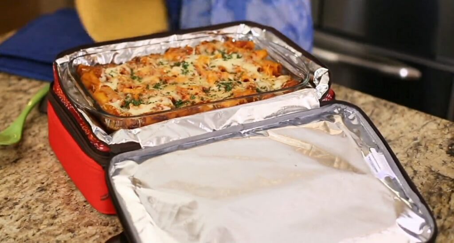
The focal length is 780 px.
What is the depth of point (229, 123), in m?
1.014
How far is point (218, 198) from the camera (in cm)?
91.4
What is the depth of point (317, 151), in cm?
98.9
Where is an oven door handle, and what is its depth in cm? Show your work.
Position in the image: (371, 63)
Endpoints: (313, 52), (420, 74)
Span in pixels = √((420 - 313)² + (74 - 52)²) = 109 px
True span ≈ 24.5 cm
Depth = focal length · true span / span in pixels = 780 · 24.5 / 109 = 175.3 cm
